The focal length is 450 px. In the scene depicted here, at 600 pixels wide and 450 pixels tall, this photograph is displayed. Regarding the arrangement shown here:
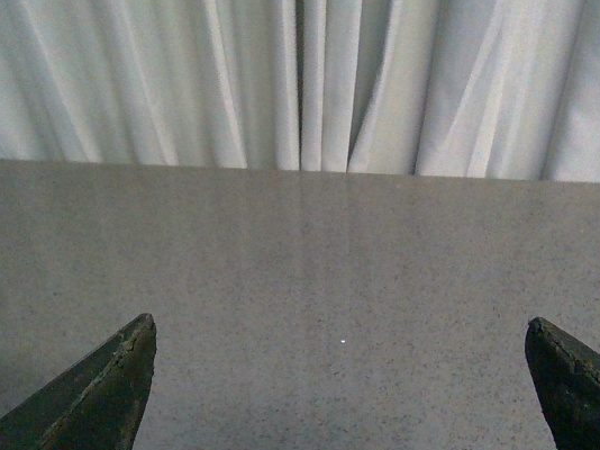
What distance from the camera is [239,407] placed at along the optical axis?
1.111 feet

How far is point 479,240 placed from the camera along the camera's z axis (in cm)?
52.1

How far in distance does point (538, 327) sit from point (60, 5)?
75.0cm

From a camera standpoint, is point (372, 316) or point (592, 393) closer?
point (592, 393)

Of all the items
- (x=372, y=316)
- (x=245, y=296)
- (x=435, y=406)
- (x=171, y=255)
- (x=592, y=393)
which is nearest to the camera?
(x=592, y=393)

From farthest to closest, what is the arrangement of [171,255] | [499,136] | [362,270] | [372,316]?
[499,136] > [171,255] > [362,270] > [372,316]

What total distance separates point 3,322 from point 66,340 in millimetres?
79

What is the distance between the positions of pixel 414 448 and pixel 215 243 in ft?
1.056

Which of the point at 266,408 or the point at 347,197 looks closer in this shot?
the point at 266,408

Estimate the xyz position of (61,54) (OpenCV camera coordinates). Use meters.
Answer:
(-0.356, -0.254, 0.667)

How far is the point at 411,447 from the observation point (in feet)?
1.005

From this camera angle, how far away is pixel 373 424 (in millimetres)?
322

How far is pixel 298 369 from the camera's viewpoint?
36.8 centimetres

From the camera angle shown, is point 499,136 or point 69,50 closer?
point 499,136

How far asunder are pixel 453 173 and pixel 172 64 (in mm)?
441

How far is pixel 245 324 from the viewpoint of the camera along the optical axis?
0.416m

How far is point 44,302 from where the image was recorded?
45.7 centimetres

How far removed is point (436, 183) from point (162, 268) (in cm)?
39.5

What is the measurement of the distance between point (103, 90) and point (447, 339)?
61.5cm

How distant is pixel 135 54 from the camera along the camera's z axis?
0.640 m

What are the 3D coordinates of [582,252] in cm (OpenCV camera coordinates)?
(31.5, 3.1, 49.1)

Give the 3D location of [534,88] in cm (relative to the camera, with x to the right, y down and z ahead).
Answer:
(30.6, -17.8, 57.8)

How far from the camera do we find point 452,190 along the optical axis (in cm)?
62.7
